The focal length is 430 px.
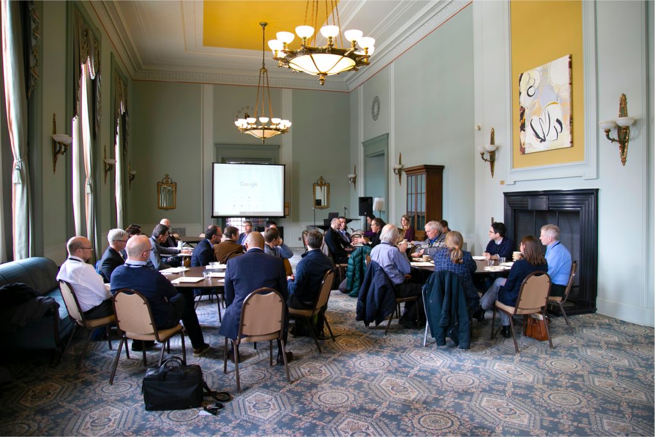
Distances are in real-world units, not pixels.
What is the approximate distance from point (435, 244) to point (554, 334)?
226cm

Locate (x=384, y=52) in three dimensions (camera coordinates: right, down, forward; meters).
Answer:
(1.59, -4.59, 11.93)

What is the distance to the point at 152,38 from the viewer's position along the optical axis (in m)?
11.5

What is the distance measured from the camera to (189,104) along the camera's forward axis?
13859 millimetres

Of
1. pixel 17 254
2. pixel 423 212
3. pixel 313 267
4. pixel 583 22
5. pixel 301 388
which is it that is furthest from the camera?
pixel 423 212

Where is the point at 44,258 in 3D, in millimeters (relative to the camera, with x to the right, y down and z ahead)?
(-3641, 510, 5535)

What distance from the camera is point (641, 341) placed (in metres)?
4.75

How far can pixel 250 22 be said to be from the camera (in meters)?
10.7

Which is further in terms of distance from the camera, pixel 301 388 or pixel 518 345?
pixel 518 345

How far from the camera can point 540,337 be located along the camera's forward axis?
474 centimetres

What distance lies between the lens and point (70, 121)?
6645 mm

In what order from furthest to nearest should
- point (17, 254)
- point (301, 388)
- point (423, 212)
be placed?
point (423, 212) > point (17, 254) > point (301, 388)

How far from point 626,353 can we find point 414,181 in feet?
20.7

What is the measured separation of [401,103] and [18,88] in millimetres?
8516

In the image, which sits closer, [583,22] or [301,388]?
[301,388]

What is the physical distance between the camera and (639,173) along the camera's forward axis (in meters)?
5.39

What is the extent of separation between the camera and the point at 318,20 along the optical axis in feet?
35.5

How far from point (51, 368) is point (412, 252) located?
223 inches

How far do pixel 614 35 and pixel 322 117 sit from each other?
1006 centimetres

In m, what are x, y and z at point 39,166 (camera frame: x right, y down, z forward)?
(-3.67, -0.67, 5.48)

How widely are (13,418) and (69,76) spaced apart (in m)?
5.34

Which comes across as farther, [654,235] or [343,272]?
[343,272]

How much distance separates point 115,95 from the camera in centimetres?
1045
